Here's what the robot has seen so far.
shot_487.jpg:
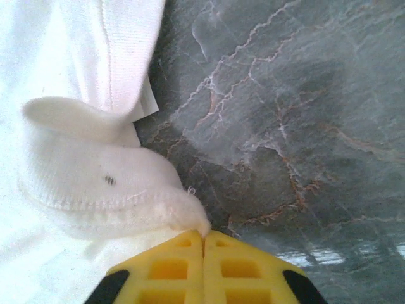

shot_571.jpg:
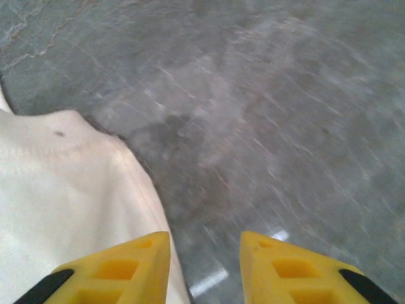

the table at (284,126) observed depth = 15 cm
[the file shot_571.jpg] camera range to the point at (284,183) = 15 cm
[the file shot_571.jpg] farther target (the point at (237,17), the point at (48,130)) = The point at (237,17)
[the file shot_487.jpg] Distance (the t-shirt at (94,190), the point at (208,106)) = 5 cm
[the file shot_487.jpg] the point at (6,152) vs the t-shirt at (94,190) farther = The point at (6,152)
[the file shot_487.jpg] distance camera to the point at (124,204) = 9 cm
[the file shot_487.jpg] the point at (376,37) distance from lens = 8 cm
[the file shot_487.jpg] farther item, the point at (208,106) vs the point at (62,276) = The point at (62,276)
